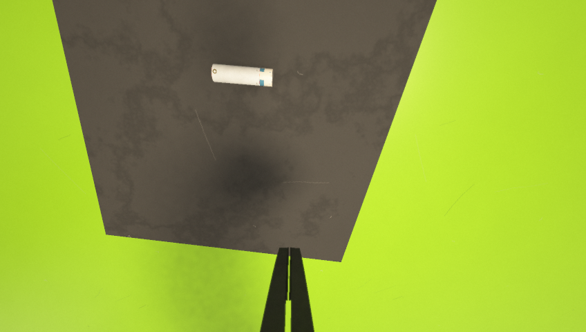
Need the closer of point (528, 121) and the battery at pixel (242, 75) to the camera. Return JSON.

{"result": "battery at pixel (242, 75)"}

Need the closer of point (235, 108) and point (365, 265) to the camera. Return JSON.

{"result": "point (235, 108)"}

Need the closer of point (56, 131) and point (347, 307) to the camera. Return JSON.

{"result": "point (56, 131)"}

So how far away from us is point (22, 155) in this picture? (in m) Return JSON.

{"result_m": 0.238}

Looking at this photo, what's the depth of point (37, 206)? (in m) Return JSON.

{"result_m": 0.265}

